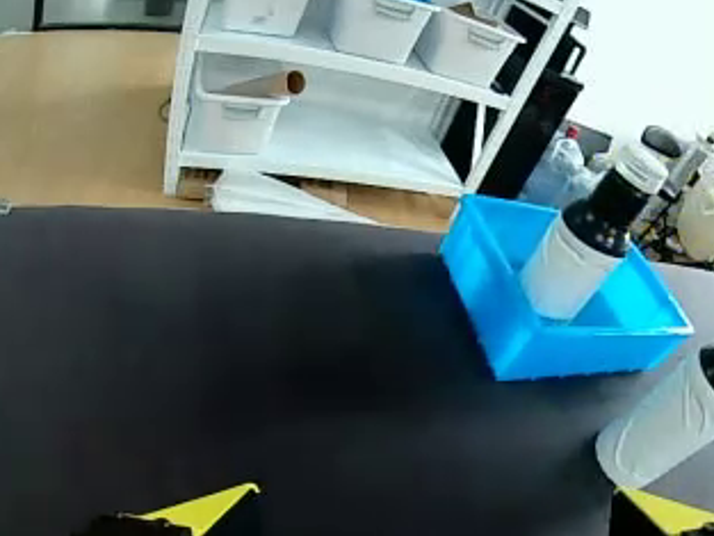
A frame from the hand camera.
Taking depth into account, the spot at (480, 345) and the spot at (662, 217) are 2.05m apart.
The spot at (416, 190) and the spot at (662, 60) sit about 1.53m from each other.
Straight-line distance, the spot at (158, 55) to the spot at (461, 304): 2.58m.
Relative to the camera, the spot at (480, 345) sits at a depth of 0.40m.
